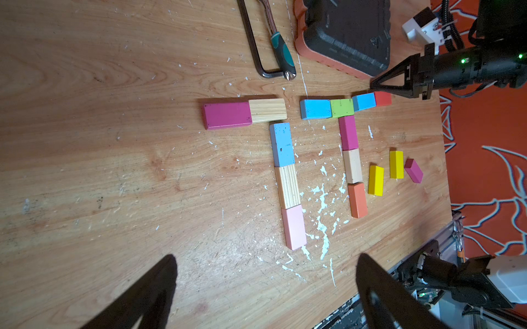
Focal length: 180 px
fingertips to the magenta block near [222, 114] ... Left: 2.2 inches, up: 1.2 inches and forward: 6.7 inches
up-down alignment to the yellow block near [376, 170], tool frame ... Down: 4.1 inches
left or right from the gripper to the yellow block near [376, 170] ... Right
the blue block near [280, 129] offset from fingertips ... Right: 0.9 inches, up: 0.1 inches and forward: 7.9 inches
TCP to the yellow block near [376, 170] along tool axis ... 10.6 inches
